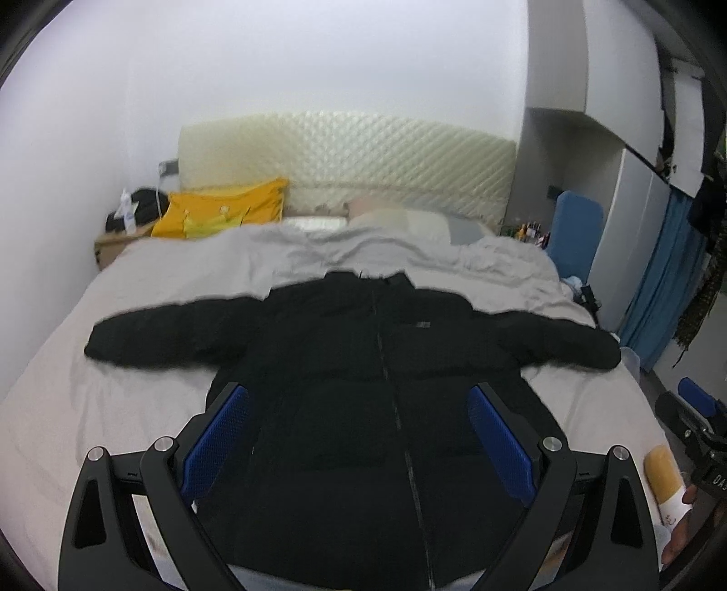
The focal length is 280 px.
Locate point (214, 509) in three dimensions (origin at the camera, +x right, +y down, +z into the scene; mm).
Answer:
(-175, 250, 241)

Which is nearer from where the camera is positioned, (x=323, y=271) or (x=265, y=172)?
(x=323, y=271)

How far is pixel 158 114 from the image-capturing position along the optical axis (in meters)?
0.97

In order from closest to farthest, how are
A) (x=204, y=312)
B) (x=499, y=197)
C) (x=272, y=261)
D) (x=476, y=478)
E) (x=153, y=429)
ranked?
1. (x=476, y=478)
2. (x=153, y=429)
3. (x=204, y=312)
4. (x=272, y=261)
5. (x=499, y=197)

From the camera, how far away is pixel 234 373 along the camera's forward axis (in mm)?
425

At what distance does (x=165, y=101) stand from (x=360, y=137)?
1.13 m

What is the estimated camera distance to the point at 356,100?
106.7 centimetres

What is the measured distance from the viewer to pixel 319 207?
1.28 meters

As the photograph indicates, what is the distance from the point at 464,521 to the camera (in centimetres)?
23.8

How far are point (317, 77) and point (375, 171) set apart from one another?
22.30 inches

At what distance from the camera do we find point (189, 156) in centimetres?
107.9

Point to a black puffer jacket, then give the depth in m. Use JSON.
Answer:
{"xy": [364, 364], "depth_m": 0.476}

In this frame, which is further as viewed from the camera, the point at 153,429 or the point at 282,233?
the point at 282,233

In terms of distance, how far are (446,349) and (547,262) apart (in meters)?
0.84

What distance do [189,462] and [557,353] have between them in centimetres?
67.4

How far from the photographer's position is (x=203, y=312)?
1.618 feet

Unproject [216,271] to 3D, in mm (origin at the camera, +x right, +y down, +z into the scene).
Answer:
(-397, -94, 713)

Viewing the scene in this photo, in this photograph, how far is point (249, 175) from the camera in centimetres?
117.2

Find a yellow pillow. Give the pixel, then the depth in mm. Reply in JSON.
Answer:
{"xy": [218, 209], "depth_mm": 1079}

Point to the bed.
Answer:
[68,400]
